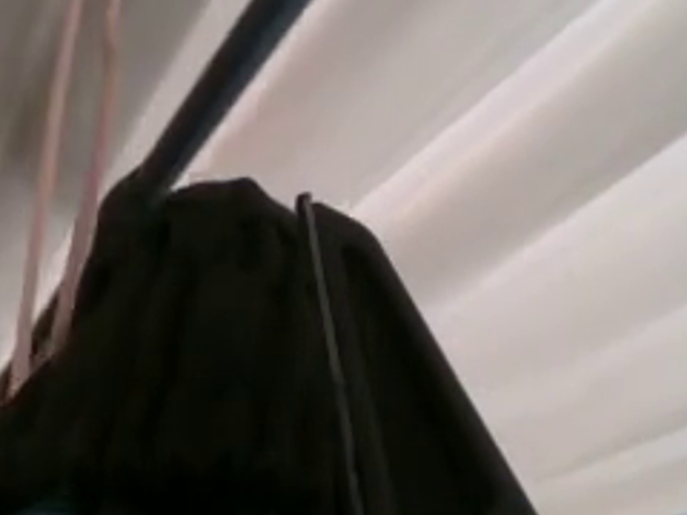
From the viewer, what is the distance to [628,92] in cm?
70.4

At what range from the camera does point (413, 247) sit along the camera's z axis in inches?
35.22

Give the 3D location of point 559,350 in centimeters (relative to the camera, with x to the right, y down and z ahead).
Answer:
(22.0, 9.8, 100.6)

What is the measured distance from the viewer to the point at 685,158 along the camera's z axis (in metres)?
0.75

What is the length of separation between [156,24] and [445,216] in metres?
0.31

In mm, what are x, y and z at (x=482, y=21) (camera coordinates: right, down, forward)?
(92, -162, 660)

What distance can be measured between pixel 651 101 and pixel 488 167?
13.9 centimetres

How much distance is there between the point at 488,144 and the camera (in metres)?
0.78

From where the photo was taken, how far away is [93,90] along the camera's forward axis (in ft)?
2.59

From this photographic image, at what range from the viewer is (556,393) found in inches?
42.53

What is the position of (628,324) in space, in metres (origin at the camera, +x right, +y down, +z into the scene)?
(0.272, 0.066, 0.949)

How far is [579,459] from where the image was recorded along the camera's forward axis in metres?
1.20

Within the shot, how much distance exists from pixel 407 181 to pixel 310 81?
0.12 m

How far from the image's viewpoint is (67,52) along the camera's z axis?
2.489 feet

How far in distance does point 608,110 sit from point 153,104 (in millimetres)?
350

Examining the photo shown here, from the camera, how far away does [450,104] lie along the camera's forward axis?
716mm
